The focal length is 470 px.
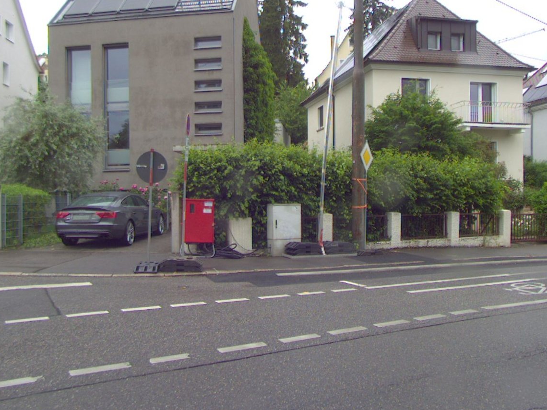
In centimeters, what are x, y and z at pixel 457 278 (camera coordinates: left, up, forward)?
(-340, -131, 901)

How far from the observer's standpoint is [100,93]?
18.8 meters

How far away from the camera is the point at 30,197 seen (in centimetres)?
1285

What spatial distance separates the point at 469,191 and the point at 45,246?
1258cm

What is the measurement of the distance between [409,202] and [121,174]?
11157 millimetres

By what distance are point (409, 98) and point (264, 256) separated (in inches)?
426

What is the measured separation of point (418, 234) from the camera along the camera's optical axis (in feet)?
47.9

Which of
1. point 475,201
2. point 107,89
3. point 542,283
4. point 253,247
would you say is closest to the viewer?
point 542,283

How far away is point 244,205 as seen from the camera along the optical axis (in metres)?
11.8

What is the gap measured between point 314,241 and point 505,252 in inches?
213

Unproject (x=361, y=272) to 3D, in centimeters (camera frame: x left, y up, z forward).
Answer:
(-171, -127, 938)

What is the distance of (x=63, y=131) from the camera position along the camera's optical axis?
1443 cm

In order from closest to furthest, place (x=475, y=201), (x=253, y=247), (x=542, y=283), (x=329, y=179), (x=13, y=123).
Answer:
(x=542, y=283) < (x=253, y=247) < (x=329, y=179) < (x=13, y=123) < (x=475, y=201)

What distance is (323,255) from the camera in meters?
11.1

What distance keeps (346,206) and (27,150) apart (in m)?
9.81

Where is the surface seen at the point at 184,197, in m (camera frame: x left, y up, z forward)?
(2.01, 0.15, 10.57)

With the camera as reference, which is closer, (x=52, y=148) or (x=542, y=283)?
(x=542, y=283)

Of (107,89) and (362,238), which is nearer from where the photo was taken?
(362,238)

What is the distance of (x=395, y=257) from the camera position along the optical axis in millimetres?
11452

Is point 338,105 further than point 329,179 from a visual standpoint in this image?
Yes

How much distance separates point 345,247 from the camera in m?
11.9

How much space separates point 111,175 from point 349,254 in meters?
11.3

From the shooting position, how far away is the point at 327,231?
12566mm
